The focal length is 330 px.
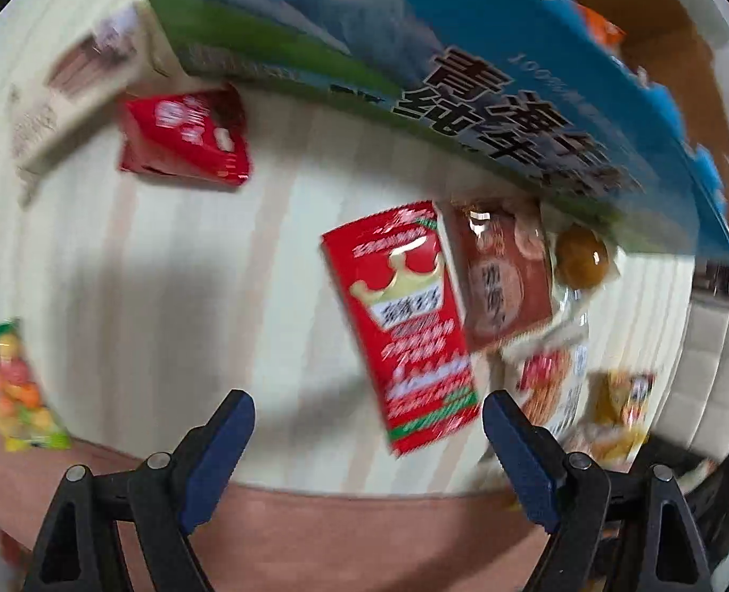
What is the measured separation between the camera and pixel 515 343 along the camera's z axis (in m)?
0.180

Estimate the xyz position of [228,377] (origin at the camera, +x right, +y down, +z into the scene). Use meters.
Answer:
(-0.068, 0.041, 0.150)

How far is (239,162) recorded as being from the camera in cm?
13.3

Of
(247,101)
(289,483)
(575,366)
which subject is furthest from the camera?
(575,366)

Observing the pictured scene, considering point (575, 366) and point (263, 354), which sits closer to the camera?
point (263, 354)

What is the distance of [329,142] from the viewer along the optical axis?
5.67 inches

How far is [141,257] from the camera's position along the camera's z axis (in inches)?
5.25

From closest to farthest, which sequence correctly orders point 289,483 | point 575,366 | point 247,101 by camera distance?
point 247,101, point 289,483, point 575,366

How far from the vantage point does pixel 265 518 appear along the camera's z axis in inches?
6.49

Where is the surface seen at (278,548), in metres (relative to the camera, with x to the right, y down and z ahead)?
(-0.060, 0.174, 0.171)

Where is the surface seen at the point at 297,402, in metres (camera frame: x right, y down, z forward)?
(-0.034, 0.054, 0.159)

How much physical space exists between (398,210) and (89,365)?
19.0cm

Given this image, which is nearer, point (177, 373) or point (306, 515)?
point (177, 373)

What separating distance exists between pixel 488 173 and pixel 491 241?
0.038 m

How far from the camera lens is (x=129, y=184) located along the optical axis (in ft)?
0.415

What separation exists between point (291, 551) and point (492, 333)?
0.200 meters

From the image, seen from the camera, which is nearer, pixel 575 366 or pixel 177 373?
pixel 177 373

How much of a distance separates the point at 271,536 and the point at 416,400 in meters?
0.137

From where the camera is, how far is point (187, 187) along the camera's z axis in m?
0.134

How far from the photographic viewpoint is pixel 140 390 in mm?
141

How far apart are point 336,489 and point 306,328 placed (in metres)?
0.102

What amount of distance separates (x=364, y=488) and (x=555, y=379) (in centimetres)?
14.5

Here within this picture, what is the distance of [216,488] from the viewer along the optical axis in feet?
0.222
